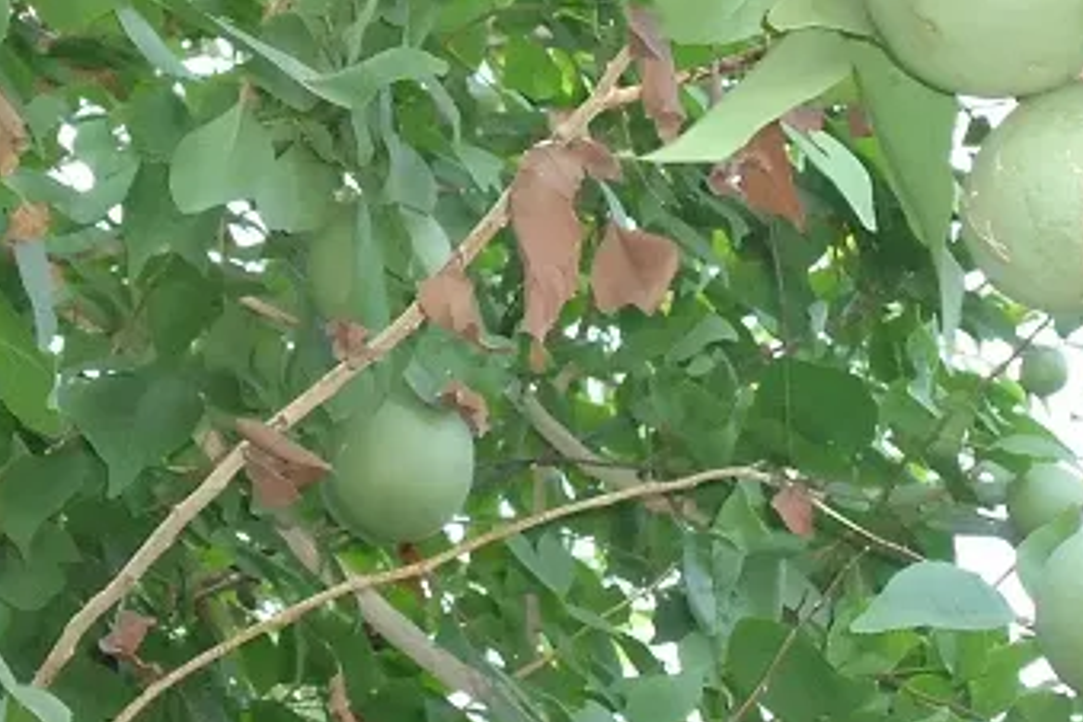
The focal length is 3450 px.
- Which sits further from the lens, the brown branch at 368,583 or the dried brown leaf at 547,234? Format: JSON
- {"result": "brown branch"}
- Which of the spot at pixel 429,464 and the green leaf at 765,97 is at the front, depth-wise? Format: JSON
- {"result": "green leaf at 765,97"}
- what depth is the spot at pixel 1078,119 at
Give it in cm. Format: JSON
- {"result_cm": 94.0}
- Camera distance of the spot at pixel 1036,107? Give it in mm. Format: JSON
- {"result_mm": 951}
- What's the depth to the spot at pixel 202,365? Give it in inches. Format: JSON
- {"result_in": 58.2}
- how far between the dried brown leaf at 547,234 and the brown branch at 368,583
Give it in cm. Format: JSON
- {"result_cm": 31.0}
